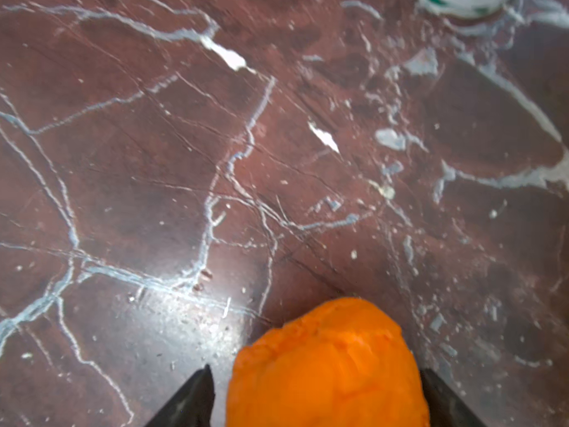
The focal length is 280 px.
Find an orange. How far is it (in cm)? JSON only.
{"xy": [325, 406], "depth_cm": 6.3}
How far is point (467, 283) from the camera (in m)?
0.12
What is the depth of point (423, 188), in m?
0.12
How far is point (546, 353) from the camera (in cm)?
11.7
